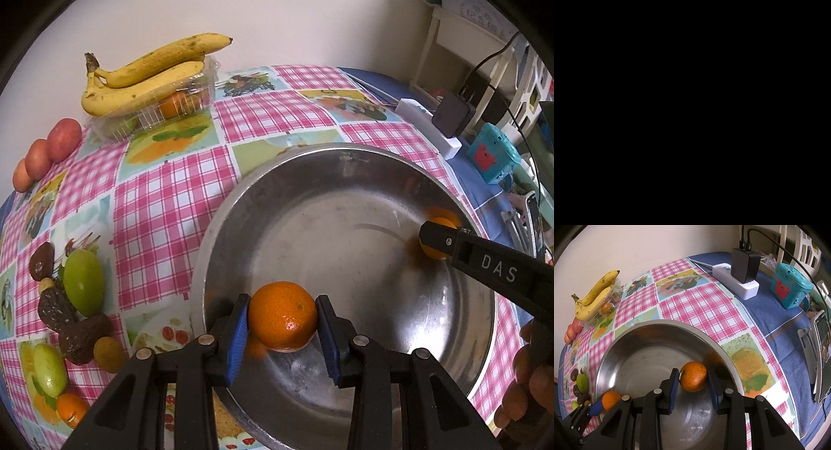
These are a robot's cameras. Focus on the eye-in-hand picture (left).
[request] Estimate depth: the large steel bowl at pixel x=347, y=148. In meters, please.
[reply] Depth: 0.155 m.
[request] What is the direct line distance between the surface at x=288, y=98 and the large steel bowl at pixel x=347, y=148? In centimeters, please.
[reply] It comes to 15.7 cm.
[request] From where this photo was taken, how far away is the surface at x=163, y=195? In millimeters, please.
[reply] Looks like 160 mm.
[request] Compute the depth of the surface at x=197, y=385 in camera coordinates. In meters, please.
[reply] It's 0.054 m away.
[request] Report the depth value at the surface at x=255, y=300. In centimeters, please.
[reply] About 10.9 cm.
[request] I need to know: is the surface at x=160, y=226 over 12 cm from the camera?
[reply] Yes.
